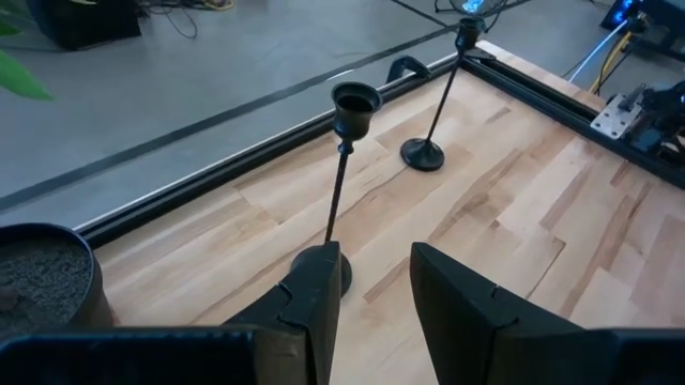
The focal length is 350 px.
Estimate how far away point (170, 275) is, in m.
0.36
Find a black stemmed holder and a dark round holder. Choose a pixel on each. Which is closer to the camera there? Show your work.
Black stemmed holder: pixel (358, 99), depth ≈ 22.5 cm
Dark round holder: pixel (422, 154), depth ≈ 52.7 cm
Compare the depths: 22.5 < 52.7
Closer to the camera: black stemmed holder
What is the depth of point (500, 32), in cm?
287.1
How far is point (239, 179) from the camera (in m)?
0.46
